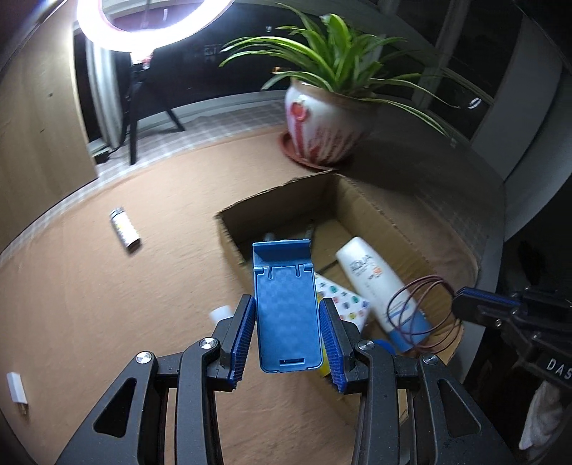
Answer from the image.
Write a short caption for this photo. Gripper holding a blue plastic item above a box
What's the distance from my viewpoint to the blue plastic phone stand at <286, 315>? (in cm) 11.9
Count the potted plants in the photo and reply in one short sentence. There is one potted plant.
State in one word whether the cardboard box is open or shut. Open
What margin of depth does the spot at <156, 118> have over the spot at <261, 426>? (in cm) 24.8
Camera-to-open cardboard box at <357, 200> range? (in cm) 26.4
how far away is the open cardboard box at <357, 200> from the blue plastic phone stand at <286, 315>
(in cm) 19.5
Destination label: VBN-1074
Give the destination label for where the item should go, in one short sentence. The destination label is VBN-1074.
